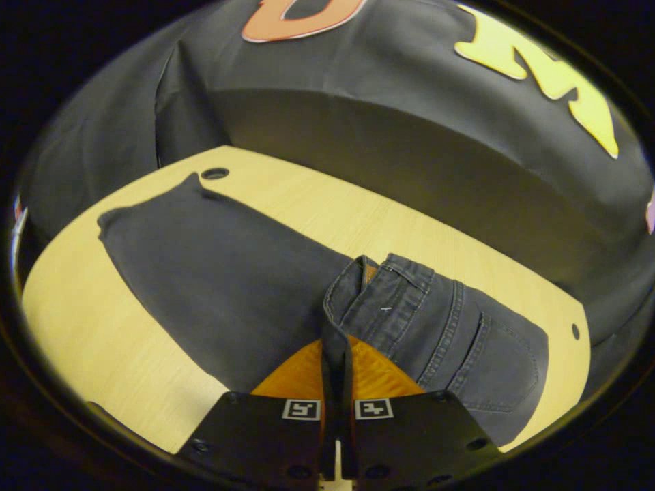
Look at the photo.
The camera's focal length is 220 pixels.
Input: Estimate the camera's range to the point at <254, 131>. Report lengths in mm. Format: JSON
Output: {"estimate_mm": 388}
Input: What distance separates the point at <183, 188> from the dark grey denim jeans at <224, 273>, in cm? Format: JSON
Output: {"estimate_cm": 20.2}
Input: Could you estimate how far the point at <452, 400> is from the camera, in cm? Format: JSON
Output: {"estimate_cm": 5.2}
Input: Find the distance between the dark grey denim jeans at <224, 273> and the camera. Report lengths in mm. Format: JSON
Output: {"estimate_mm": 191}
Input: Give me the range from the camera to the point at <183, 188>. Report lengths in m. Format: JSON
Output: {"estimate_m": 0.275}
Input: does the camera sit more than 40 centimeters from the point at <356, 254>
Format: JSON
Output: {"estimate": false}
